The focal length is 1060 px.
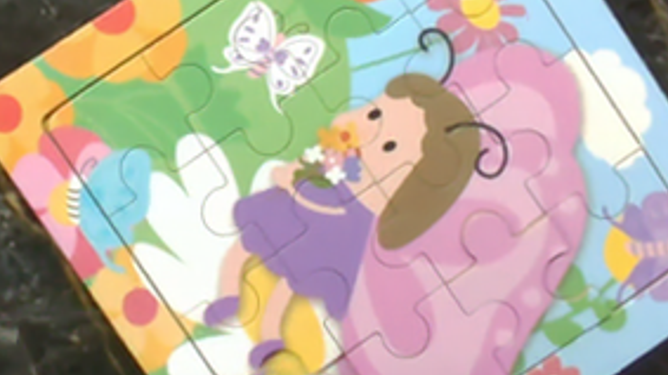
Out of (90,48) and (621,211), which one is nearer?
(90,48)

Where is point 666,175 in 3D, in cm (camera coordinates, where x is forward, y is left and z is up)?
(28.3, -8.4, 0.3)

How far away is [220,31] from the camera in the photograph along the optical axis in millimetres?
259

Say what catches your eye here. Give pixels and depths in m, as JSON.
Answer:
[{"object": "puzzle", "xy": [416, 123], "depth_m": 0.270}]

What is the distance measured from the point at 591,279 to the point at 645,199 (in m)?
0.025

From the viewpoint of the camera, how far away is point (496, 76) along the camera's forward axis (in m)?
0.273

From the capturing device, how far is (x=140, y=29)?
10.08 inches

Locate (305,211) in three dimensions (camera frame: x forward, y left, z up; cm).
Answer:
(26.7, 0.7, -0.6)

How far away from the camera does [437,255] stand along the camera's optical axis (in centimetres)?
27.4

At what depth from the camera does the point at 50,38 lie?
0.255m

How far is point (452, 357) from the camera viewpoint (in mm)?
277

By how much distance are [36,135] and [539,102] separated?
0.126 metres

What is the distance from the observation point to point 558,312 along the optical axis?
281 mm

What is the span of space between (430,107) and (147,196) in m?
0.074

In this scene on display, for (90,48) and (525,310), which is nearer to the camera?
(90,48)

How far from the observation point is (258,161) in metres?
0.264

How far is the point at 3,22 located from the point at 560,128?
0.142 meters
